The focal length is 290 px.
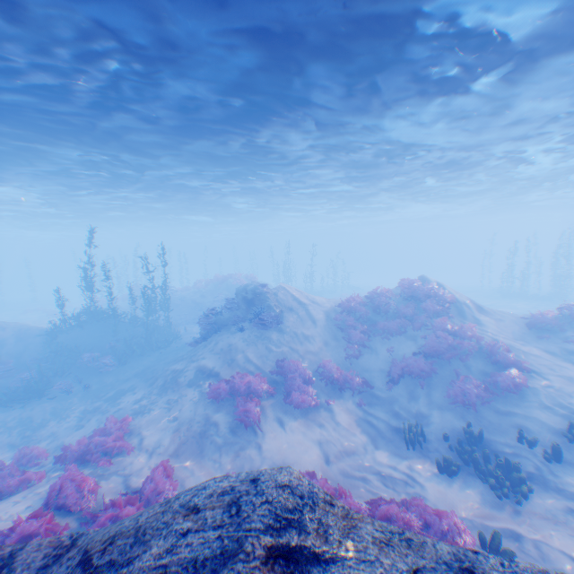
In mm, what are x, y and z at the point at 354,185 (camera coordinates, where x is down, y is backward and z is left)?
(-9638, -27172, -6411)

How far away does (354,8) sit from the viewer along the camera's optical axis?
749 centimetres

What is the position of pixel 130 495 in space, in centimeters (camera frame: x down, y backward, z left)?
(526, -725, 395)

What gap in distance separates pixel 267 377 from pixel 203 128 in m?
12.4

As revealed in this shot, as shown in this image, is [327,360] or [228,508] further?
[327,360]

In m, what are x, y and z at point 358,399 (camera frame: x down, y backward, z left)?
(5.08, -12.96, -3.22)

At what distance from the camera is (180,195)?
28.5 metres

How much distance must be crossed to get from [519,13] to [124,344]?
2445 centimetres

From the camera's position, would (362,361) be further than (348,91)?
Yes

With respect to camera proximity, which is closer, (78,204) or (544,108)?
(544,108)

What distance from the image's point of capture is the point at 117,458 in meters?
9.55

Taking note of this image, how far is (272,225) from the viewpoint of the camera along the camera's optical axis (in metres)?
60.7

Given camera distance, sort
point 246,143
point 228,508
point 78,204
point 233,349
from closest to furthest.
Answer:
point 228,508 < point 233,349 < point 246,143 < point 78,204

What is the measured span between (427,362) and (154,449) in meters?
11.9

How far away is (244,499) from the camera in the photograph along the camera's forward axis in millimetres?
3479

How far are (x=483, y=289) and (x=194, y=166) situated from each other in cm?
4492

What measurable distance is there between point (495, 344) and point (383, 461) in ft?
25.1

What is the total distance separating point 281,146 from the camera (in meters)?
16.8

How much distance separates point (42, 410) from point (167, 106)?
16246 mm

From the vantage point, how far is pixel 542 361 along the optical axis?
13.0 metres

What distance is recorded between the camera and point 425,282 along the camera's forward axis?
17.7 metres

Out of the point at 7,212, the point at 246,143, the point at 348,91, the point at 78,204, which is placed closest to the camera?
the point at 348,91

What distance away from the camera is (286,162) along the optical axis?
65.0 feet
